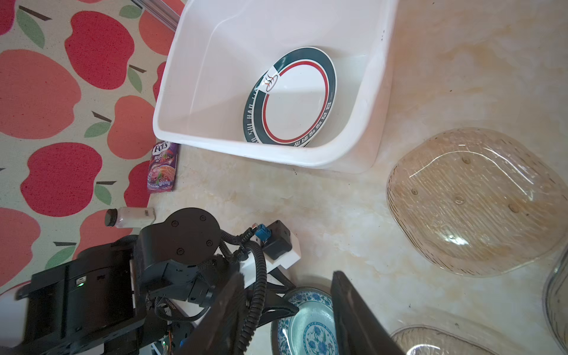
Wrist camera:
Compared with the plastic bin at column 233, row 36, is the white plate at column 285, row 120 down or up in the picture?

down

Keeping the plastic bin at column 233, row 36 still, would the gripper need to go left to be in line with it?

yes

